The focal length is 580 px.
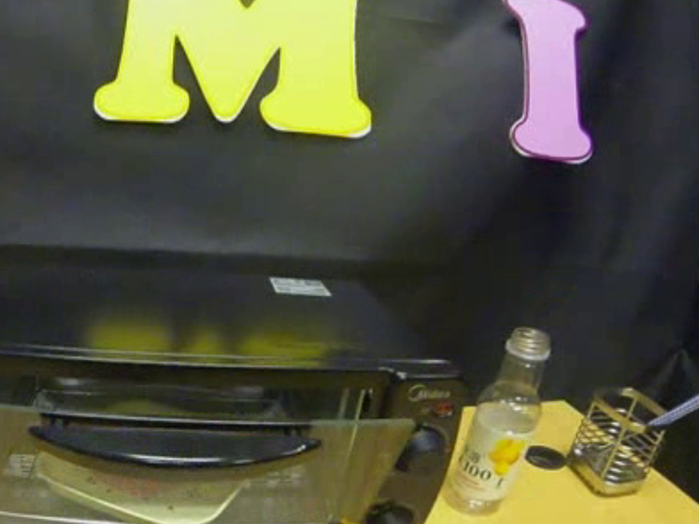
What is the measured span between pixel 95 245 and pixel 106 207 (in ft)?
0.17

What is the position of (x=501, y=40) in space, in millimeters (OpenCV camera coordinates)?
(233, -349, 735)

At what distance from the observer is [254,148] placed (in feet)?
2.13

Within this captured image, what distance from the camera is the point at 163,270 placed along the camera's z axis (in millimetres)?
628

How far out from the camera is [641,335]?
36.98 inches

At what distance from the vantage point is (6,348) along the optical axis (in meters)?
0.26

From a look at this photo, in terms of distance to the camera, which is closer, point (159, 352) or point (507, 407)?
point (159, 352)

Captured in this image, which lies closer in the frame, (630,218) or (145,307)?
(145,307)

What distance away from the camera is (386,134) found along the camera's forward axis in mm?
702

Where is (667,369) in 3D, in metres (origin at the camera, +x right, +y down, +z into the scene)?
(0.620, 0.211, 0.947)

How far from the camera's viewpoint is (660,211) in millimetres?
896

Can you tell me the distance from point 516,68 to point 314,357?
2.043 ft

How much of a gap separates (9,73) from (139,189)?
222 millimetres

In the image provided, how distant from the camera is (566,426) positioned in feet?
2.21

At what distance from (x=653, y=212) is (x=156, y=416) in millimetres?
904

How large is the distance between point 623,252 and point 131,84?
78.8cm

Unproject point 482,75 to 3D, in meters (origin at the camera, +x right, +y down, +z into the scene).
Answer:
(0.193, -0.284, 0.731)

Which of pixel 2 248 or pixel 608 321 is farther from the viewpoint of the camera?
pixel 608 321

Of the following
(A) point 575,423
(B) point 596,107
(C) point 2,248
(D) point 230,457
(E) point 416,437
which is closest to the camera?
(D) point 230,457

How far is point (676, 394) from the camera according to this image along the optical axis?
898 mm

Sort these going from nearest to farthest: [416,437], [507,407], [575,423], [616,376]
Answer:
[416,437] → [507,407] → [575,423] → [616,376]

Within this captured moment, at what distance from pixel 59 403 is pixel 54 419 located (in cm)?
1.4

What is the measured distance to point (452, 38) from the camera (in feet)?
2.35
